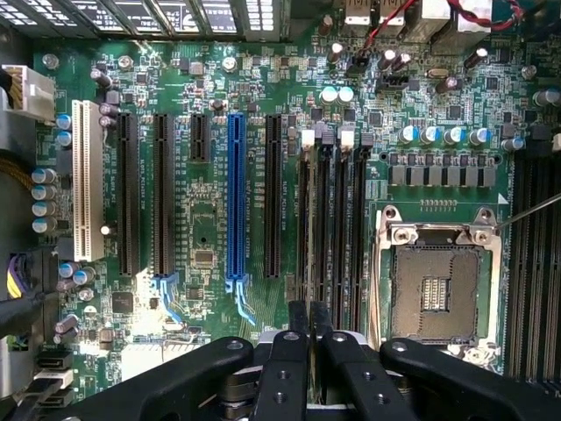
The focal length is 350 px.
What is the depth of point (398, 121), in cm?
19.4
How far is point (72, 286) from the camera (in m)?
0.189
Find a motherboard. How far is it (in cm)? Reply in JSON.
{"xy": [238, 180], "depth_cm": 18.5}
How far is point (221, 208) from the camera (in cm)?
19.6
